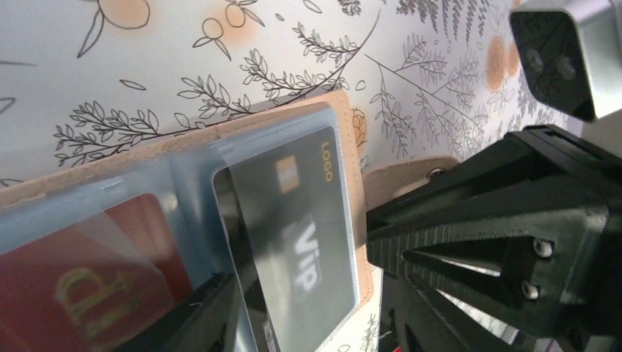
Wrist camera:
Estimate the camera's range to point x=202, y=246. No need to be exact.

Point x=202, y=246 has a depth from the camera of 88 mm.

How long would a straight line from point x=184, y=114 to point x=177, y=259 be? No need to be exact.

The real-world distance between point x=184, y=114 and point x=177, y=259 is approximately 40 mm.

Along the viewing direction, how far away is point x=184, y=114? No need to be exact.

Along the camera's viewing axis, point x=184, y=114 is 89 mm out.

